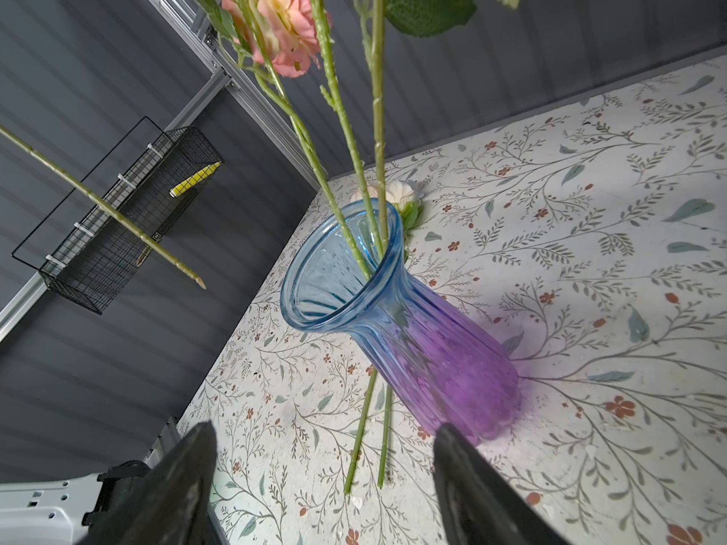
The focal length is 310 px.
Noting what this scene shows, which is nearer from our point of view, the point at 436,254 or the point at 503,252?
the point at 503,252

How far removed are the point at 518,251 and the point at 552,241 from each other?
3.4 centimetres

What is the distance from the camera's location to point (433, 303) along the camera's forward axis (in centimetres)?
23.3

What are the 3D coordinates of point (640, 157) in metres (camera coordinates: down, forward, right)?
(-0.117, 0.370, 0.294)

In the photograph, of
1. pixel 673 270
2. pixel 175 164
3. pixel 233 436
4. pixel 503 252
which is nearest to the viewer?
pixel 673 270

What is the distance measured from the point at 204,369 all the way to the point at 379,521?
0.61 metres

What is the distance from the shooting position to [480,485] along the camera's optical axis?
7.2 centimetres

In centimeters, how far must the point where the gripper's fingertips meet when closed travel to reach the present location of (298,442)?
38.2

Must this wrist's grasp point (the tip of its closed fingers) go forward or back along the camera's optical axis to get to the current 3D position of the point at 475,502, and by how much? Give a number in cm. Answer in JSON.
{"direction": "back", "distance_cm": 2.2}

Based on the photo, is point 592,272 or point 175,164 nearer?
point 592,272

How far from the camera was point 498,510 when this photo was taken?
0.07 meters

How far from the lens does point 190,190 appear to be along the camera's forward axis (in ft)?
1.85

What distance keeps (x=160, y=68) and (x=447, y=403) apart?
0.85 meters

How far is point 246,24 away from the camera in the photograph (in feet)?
0.60

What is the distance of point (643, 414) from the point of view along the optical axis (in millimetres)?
256

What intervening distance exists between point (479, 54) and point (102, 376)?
924 millimetres

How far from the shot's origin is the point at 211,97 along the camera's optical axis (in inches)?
27.51

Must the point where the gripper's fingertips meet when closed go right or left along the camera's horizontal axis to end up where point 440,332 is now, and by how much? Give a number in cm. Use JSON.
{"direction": "right", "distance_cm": 6.7}

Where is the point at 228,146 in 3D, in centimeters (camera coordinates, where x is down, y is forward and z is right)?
(-31.1, 75.6, -35.5)

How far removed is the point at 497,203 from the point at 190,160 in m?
0.66

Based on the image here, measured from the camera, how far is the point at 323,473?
1.234 feet

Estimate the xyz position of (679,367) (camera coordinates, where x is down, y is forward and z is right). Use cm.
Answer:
(6.5, 26.1, 23.0)

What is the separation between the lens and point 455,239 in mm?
464

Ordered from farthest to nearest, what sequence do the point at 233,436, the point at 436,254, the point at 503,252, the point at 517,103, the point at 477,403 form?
the point at 517,103 → the point at 233,436 → the point at 436,254 → the point at 503,252 → the point at 477,403

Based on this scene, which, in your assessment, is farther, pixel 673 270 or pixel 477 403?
pixel 673 270

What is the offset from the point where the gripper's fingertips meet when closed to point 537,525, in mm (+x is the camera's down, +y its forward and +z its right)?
(-4, -31, 46)

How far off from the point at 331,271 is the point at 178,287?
24.30 inches
